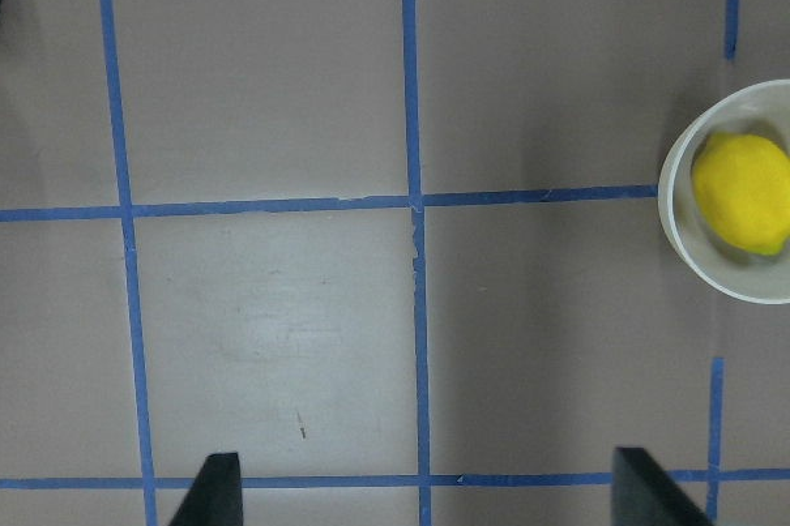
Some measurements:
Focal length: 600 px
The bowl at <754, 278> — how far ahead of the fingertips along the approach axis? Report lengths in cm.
around 29.1 centimetres
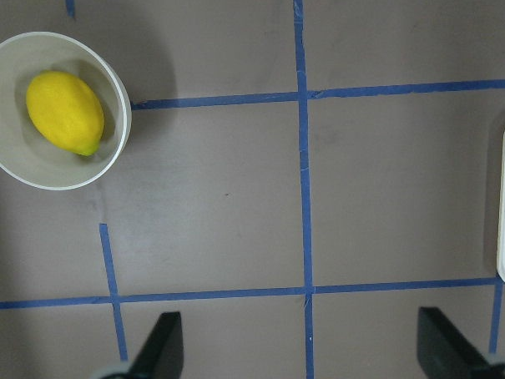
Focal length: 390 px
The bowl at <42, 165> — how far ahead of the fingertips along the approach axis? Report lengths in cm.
around 25.9 centimetres
